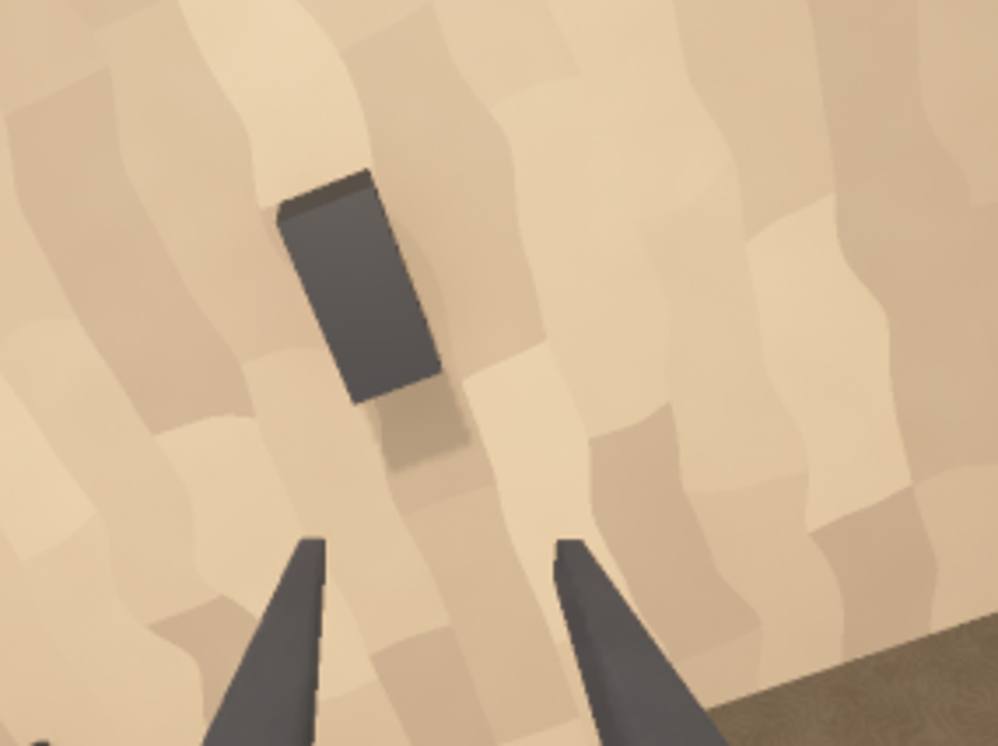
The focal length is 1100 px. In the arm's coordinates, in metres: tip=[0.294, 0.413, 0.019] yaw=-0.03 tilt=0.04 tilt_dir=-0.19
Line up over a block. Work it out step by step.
Block: pixel (358, 285)
Going straight down, the gripper lands at: (391, 298)
Gap right in the image ≈ -0.007 m
Gap up in the image ≈ 0.003 m
Image right, in the arm's axes = (cos(yaw), sin(yaw)) = (cos(-0.03), sin(-0.03)) = (1.000, -0.030)
Image up, in the arm's axes = (-sin(yaw), cos(yaw)) = (0.030, 1.000)
Move = gap right × image right + gap up × image up = -0.007 × (1.000, -0.030) + 0.003 × (0.030, 1.000) = (-0.007, 0.003) m
Target = tip + move = (0.294, 0.413) + (-0.007, 0.003) = (0.287, 0.416) m
Length of the move = √((-0.007)² + 0.003²) = 0.008 m
Lined up already (within 0.02 m)? 0.008 < 0.02, so yes
